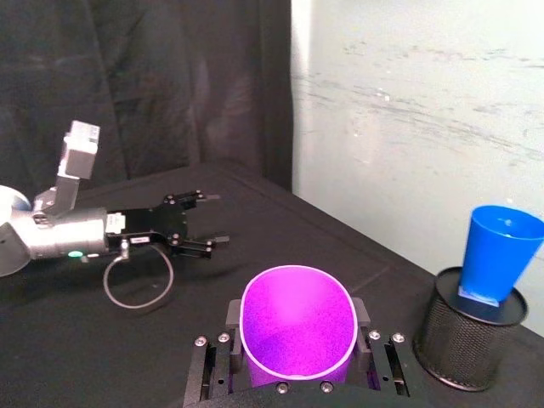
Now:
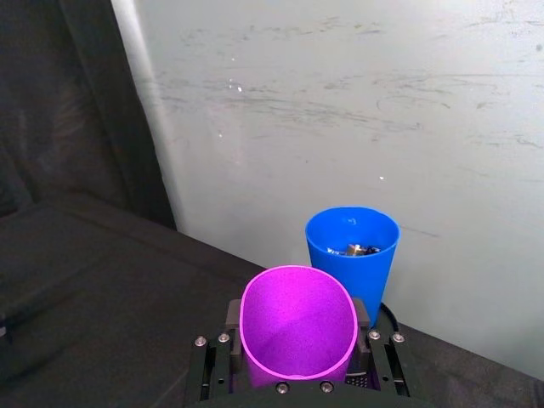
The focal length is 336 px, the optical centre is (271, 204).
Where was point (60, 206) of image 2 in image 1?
[221, 169]
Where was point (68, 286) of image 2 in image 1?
[236, 228]
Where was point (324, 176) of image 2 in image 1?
[450, 188]
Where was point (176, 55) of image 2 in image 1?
[334, 60]
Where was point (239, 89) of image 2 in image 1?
[386, 98]
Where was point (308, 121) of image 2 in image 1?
[447, 136]
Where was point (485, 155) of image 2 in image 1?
out of view
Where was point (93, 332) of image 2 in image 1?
[260, 262]
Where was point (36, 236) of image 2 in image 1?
[206, 187]
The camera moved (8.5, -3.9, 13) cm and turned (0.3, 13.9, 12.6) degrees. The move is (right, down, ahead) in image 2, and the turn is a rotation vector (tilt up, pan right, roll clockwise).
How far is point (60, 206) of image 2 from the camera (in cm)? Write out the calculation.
In image 1: (221, 169)
Lens distortion: small
With the camera's turn undone = (221, 169) rotated by (-0.3, -13.9, -12.6) degrees = (127, 190)
Disparity in x = 127 - 60 = 67 px
Pixels from centre = 127 - 271 = -144 px
Depth = (focal length * move right - pixels from centre * move ahead) / disparity = (336 * 8.5 - (-144) * 13) / 67 = (2856 - (-1872)) / 67 = 4728 / 67 = 70.6 cm
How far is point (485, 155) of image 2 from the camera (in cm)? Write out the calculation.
In image 1: out of view, so can't triangulate
Depth by eye: about 47.5 cm
